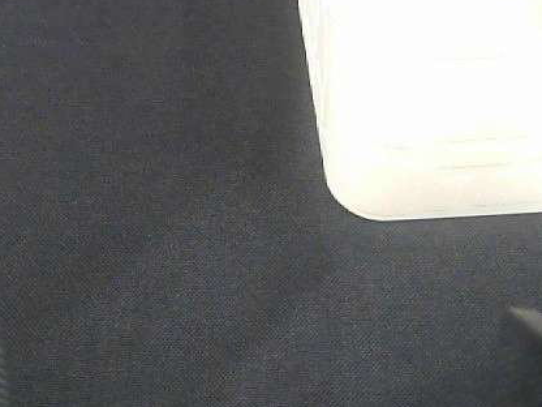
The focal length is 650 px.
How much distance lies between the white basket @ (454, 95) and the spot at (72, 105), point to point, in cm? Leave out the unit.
25.7

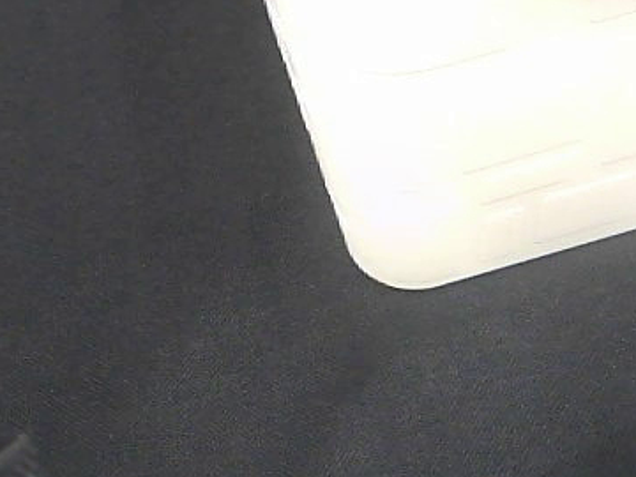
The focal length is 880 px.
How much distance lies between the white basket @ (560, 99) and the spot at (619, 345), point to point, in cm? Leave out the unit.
12.7

